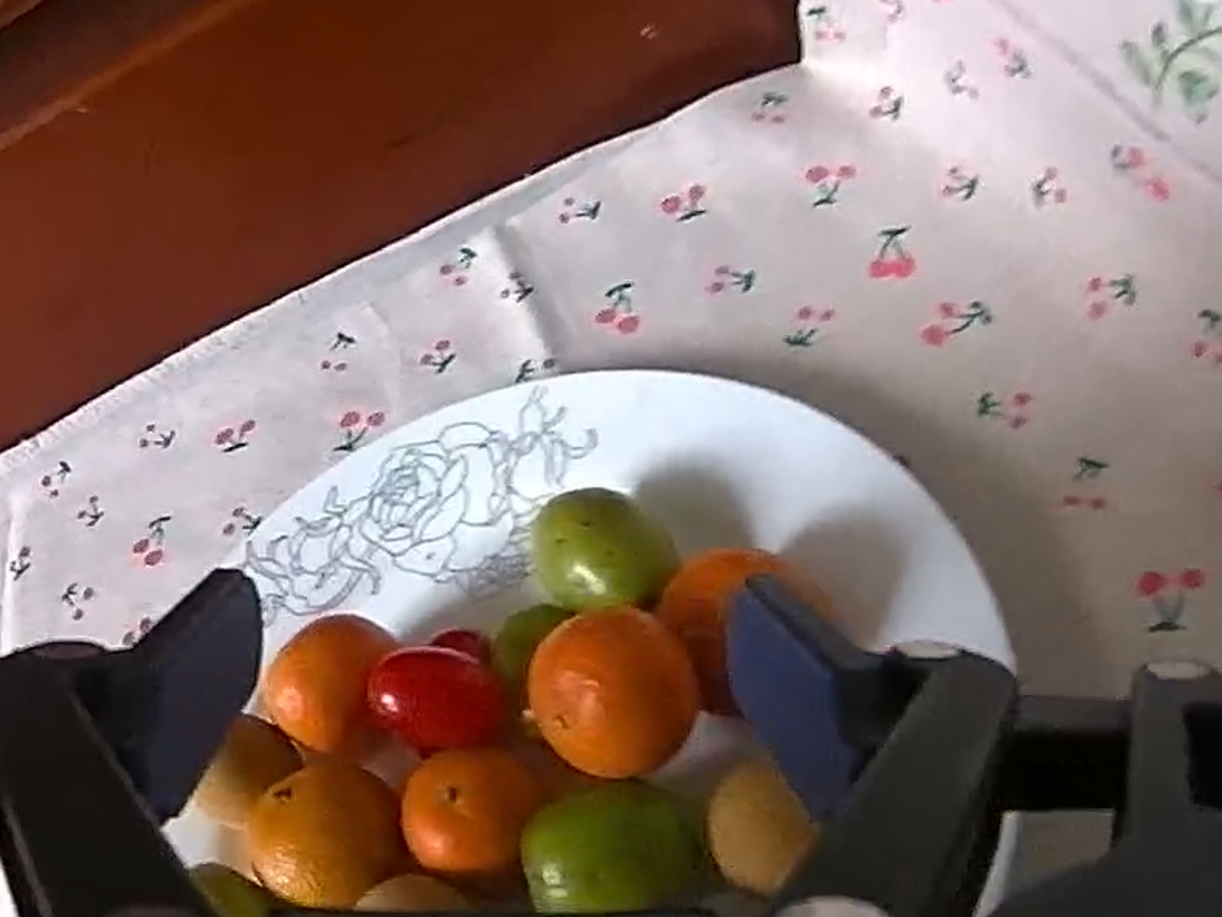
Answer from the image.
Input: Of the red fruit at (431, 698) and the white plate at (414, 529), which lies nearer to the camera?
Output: red fruit
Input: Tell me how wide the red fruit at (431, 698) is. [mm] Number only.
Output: 27
